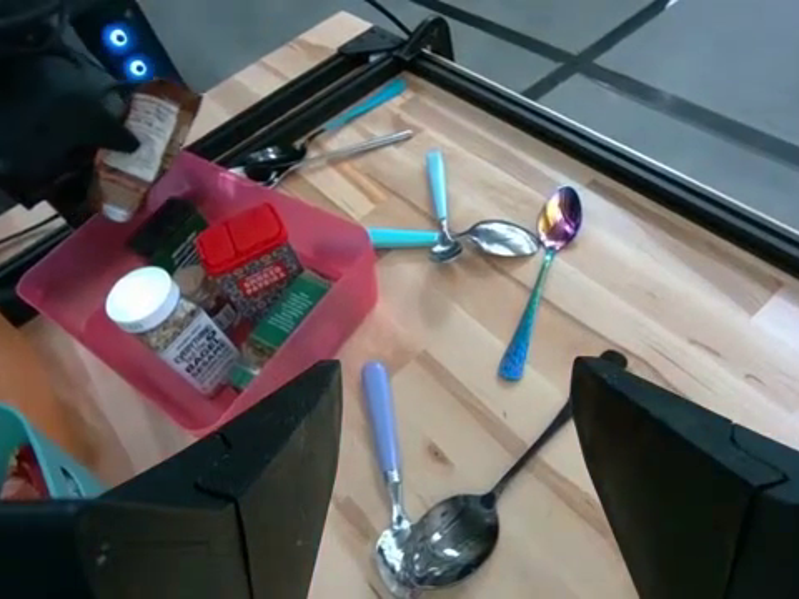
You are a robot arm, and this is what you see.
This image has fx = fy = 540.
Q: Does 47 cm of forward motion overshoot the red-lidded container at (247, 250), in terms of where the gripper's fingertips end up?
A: Yep.
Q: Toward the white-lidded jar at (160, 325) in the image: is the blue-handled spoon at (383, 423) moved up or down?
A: Up.
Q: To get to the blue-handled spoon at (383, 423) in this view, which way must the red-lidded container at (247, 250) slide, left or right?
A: Right.
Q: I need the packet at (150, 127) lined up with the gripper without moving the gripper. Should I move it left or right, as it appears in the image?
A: Right.
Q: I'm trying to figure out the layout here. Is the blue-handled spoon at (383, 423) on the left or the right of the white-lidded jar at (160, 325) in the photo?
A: Right.
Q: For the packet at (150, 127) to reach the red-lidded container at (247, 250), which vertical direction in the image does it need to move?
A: Down.
